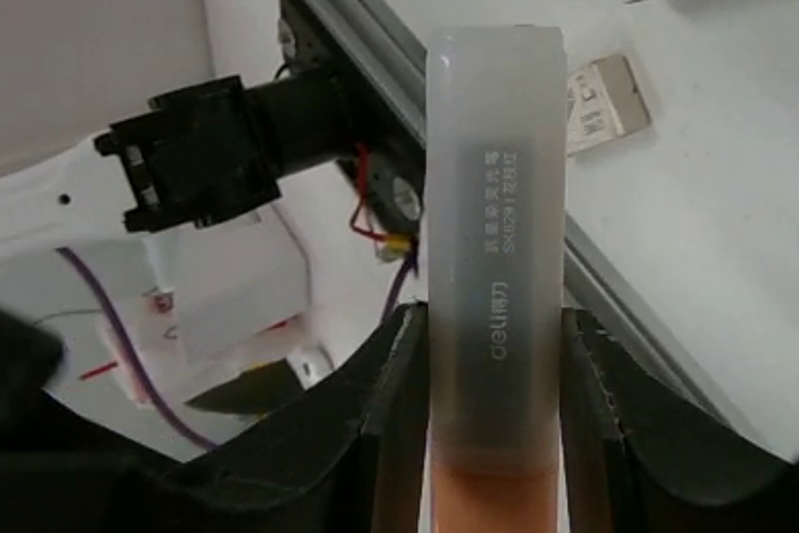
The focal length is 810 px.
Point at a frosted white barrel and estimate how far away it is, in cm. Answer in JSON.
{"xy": [496, 230], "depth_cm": 13.2}
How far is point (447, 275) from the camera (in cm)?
13.4
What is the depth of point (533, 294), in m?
0.134
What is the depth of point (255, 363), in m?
0.879
